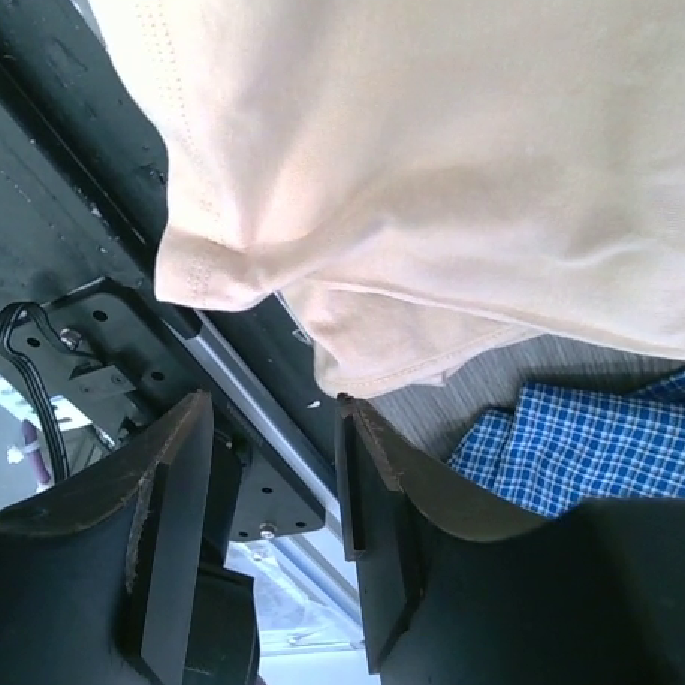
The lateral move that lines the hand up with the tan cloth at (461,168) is 5cm right.
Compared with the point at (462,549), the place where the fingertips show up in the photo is higher.
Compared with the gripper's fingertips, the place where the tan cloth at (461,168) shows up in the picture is higher.
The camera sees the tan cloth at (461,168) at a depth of 17cm.
